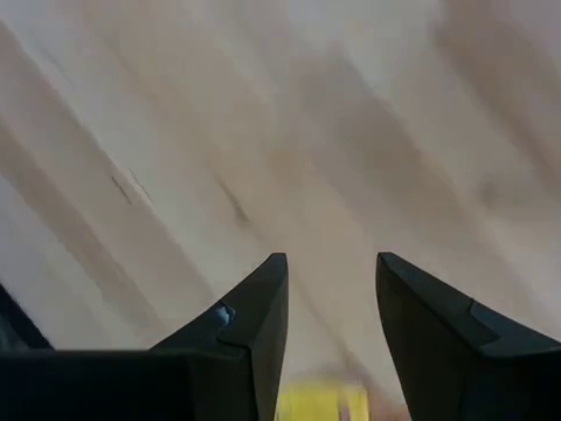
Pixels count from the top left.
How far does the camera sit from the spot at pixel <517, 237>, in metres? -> 0.158
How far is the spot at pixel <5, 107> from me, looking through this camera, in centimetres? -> 23.9
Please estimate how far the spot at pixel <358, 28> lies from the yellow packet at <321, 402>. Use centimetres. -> 18.7
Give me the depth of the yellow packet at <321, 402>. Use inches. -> 8.0
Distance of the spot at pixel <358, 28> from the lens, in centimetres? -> 16.1
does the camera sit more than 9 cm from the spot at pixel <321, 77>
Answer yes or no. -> Yes
